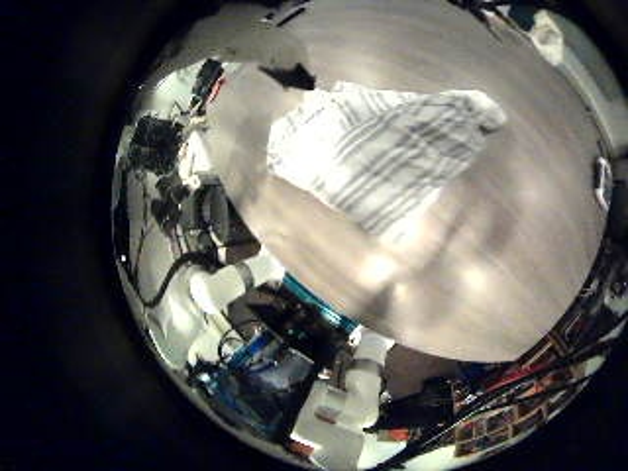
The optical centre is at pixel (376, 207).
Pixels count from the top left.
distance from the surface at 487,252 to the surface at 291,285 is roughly 24.1 in
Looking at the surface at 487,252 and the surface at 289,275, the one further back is the surface at 289,275.
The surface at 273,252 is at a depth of 13.9 in.
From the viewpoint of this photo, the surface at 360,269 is 12.1 in away.
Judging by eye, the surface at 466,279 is 10.4 in from the camera.
